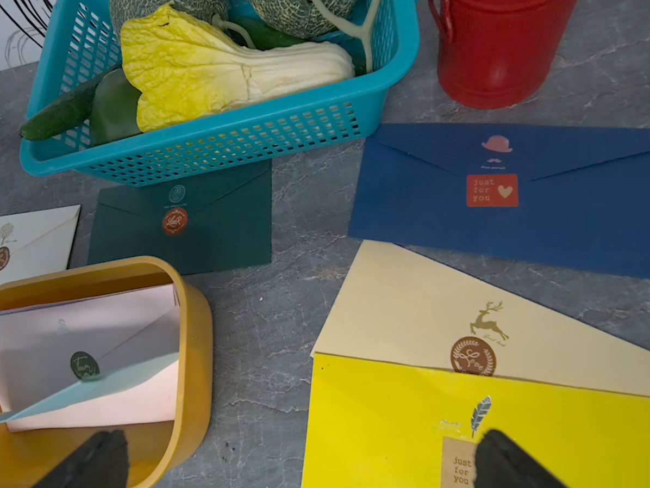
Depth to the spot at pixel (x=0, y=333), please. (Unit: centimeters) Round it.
Approx. 32 centimeters
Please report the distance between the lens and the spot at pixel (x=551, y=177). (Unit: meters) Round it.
Approx. 0.30 meters
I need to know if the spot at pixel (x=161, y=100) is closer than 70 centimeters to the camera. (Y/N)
Y
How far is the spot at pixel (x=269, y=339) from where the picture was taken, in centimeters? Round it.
Approx. 32 centimeters
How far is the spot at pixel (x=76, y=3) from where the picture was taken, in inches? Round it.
Approx. 15 inches
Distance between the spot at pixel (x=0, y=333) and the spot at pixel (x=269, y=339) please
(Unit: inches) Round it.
Approx. 10 inches
